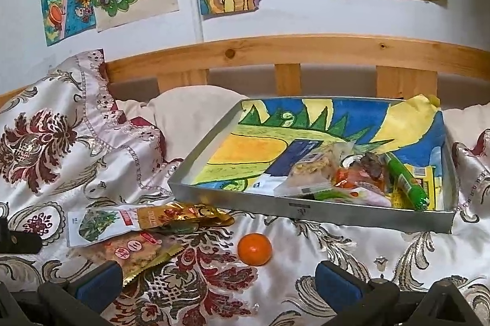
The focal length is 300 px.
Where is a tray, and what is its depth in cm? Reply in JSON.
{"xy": [311, 209], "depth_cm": 30.2}
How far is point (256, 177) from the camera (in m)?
0.41
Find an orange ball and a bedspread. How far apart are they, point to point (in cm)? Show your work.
Orange ball: pixel (254, 248), depth ≈ 28.1 cm
Bedspread: pixel (354, 256), depth ≈ 25.8 cm
Gap across the image ≈ 9.5 cm
Depth gap = 28.1 - 25.8 = 2.3 cm
Total distance = sqrt(gap across the image^2 + depth gap^2) = sqrt(9.5^2 + 2.3^2) = 9.8 cm
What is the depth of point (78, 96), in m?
0.53
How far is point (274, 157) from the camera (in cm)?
43.2
